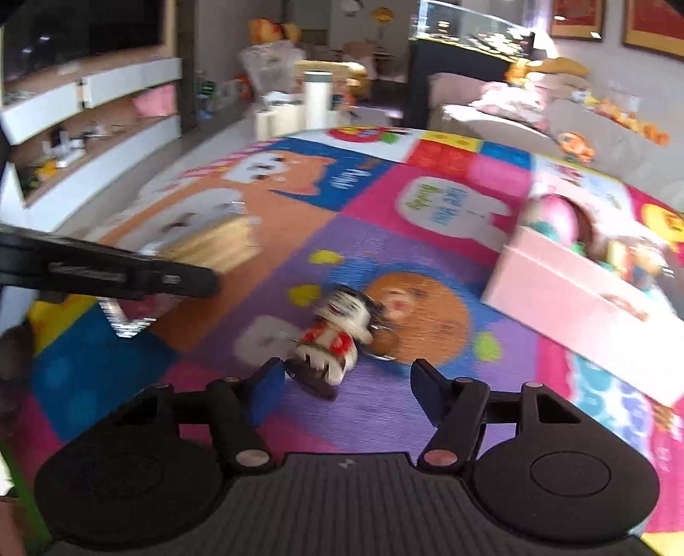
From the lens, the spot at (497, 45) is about 172.8 cm away.
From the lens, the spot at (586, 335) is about 17.7 cm away.
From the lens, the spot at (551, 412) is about 7.1 cm away.
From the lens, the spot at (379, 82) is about 343.1 cm away.
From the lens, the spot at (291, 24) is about 196.9 cm away.
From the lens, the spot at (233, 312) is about 19.7 cm away.
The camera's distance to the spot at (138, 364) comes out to 15.6 cm.
